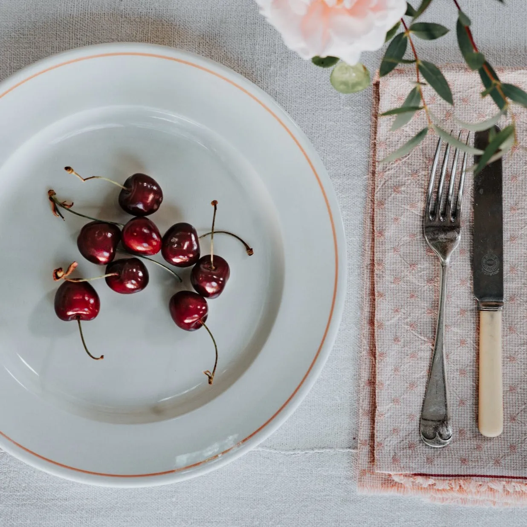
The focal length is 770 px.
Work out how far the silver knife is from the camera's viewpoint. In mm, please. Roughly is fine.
457 millimeters
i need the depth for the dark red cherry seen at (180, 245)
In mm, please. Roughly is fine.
436 millimeters
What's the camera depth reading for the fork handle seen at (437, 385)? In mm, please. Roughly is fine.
457 millimeters
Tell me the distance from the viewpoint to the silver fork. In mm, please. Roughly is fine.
456 millimeters
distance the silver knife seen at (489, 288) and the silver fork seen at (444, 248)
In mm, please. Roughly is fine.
35 millimeters
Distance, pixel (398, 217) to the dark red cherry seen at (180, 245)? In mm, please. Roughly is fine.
131 millimeters
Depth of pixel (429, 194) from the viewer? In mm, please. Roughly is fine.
456 millimeters
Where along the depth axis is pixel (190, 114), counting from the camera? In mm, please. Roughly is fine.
449 millimeters
